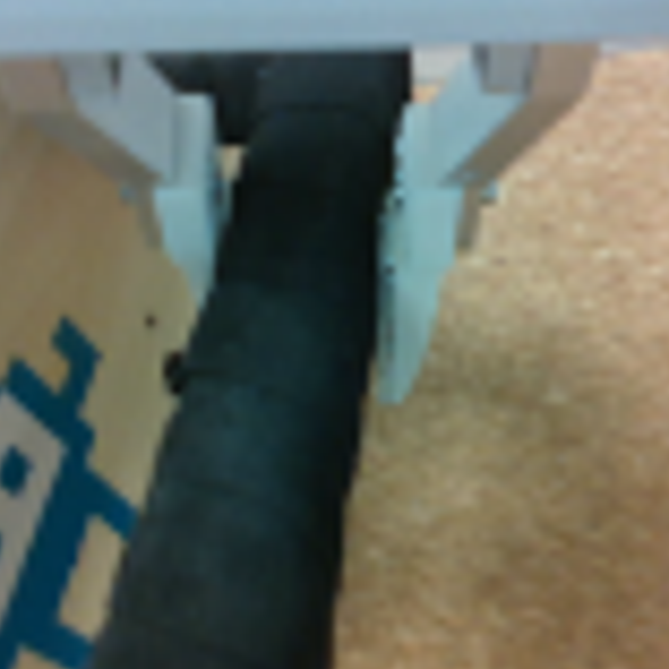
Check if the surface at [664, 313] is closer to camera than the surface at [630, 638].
No

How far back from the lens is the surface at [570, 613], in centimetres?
As far as I can tell, the surface at [570, 613] is 25.0 centimetres from the camera.

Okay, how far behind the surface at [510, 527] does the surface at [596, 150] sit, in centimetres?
From the viewpoint, the surface at [596, 150] is farther than the surface at [510, 527] by approximately 7.5 centimetres.

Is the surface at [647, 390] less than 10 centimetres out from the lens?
No

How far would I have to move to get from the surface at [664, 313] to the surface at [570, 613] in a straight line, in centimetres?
A straight line from the surface at [664, 313] to the surface at [570, 613] would be 10.5 centimetres long.

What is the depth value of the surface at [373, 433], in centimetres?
The surface at [373, 433] lies at roughly 30.3 centimetres from the camera.

